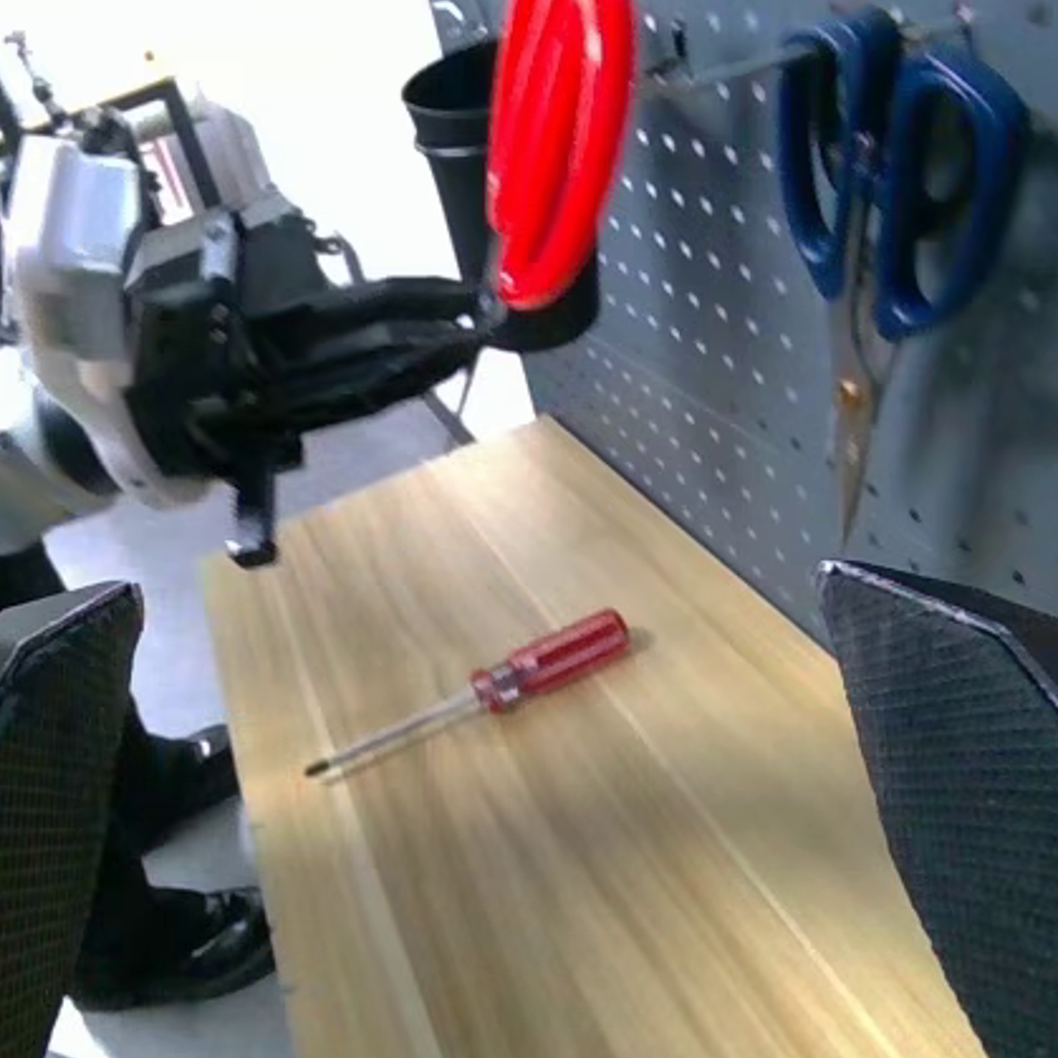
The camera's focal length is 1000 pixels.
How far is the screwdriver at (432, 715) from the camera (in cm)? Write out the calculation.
Real span ≈ 17.7 cm
Opposite edges: (306, 773), (626, 628)
Span in the image = √((626 − 306)² + (773 − 628)²) = 351 px
Distance = focal length × real span / span in the image = 1000 × 17.7 / 351 = 50.4 cm
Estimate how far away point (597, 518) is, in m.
0.62
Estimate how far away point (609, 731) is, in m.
0.47
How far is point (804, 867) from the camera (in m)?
0.38
